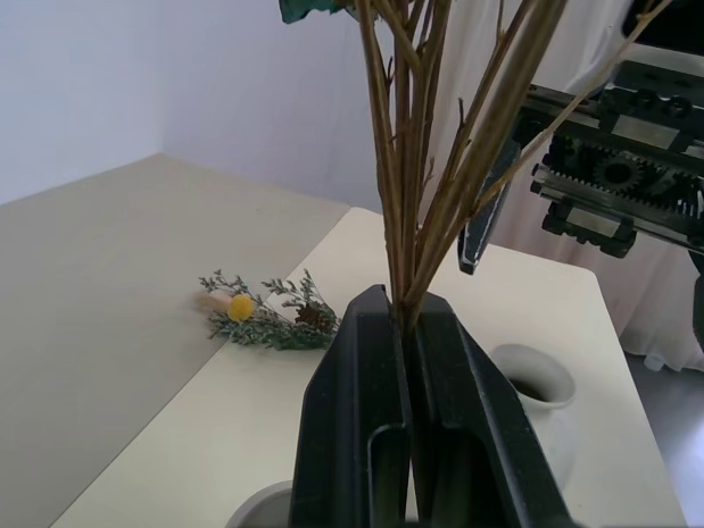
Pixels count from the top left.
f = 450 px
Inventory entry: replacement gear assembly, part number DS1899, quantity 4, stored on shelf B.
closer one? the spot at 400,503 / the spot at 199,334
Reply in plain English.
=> Between the spot at 400,503 and the spot at 199,334, the one closer to the camera is the spot at 400,503.
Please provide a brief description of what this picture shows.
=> A dark gripper holds a bundle of brown stems above a pale table on which a white vase and a small bunch of dried flowers can be seen, with part of another mechanical device at the upper right.
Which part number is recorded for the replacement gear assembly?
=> The recorded part number is DS1899.
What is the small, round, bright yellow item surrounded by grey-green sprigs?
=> A yellow flower
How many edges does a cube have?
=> Twelve edges
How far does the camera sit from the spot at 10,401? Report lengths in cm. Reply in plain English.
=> The spot at 10,401 has a depth from the camera of 34.1 centimeters.
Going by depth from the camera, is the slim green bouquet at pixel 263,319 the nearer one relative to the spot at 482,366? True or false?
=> False
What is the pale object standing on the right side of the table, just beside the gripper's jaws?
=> A white vase
